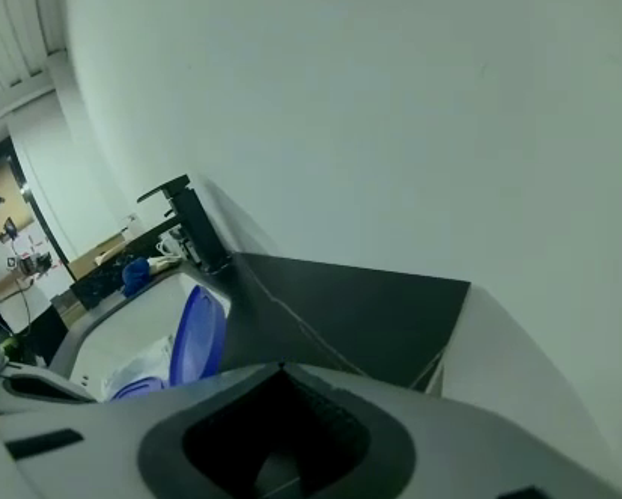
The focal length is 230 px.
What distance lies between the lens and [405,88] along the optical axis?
0.386 ft

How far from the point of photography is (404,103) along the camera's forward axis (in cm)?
12.4

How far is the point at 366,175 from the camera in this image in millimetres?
172

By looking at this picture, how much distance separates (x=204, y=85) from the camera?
0.23 metres

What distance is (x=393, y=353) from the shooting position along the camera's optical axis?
0.14 m

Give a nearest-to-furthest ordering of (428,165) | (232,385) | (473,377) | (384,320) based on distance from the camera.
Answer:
(232,385) → (428,165) → (384,320) → (473,377)

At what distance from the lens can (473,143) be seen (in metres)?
0.11

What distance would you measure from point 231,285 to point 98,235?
225.0 cm

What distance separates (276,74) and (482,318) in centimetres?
26.4

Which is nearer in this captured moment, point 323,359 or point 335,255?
point 323,359

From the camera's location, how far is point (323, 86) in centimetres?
15.0

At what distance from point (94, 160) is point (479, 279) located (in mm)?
2550

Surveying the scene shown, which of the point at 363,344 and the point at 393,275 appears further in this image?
the point at 393,275

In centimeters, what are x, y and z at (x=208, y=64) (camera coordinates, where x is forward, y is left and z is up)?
(19.9, 11.0, 21.2)

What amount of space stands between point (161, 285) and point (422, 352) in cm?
59.4

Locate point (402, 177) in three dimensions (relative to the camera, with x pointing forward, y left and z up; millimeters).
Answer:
(154, -65, 51)

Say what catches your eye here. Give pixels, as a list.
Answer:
- lid [196, 332]

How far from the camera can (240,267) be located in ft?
1.20
